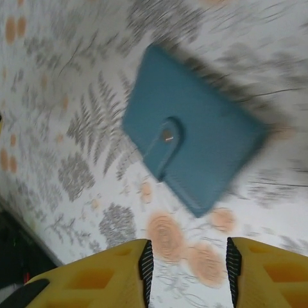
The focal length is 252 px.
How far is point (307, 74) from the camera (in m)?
0.132
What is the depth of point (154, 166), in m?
0.179
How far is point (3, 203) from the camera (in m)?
0.426
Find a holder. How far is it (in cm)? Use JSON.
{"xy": [194, 128], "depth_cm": 15.7}
